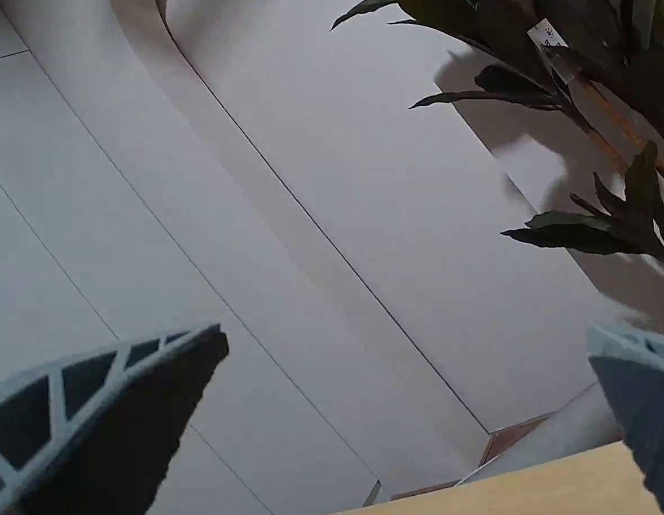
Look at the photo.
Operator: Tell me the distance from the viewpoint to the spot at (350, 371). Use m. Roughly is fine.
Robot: Approx. 2.00 metres.
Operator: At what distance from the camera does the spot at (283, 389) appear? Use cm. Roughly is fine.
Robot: Approx. 214 centimetres.
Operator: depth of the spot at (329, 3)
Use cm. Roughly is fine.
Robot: Approx. 153 centimetres.
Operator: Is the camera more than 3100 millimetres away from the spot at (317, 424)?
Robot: No.
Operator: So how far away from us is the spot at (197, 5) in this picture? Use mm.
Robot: Approx. 1816 millimetres.
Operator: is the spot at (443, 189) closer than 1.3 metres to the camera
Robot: No.
